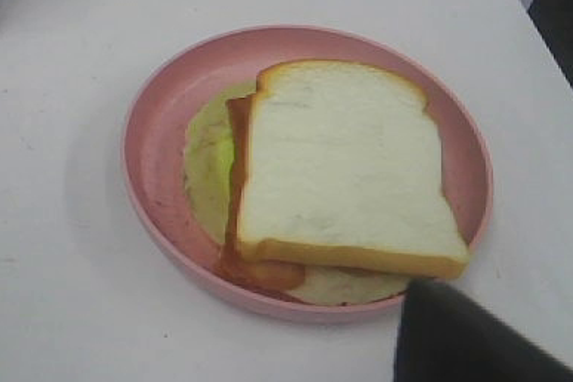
The salmon-pink round plate at (157, 133) lies roughly 34 cm from the fingertips.
Measured at the fingertips, my distance to the sandwich at (341, 173) is 27 cm.
